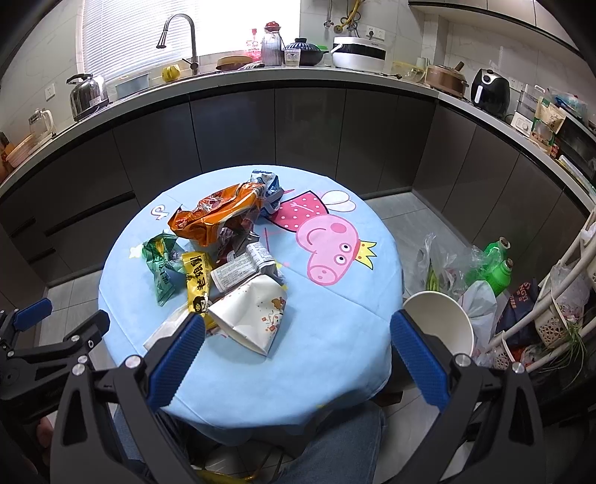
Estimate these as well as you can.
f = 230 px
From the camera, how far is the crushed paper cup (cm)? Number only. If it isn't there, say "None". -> 25.5
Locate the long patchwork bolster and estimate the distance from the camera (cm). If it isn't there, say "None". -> None
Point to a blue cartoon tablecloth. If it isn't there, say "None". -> <335, 335>
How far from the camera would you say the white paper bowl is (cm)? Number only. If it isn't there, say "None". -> 44.4
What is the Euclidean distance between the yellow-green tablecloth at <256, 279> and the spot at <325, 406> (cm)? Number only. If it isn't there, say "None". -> None
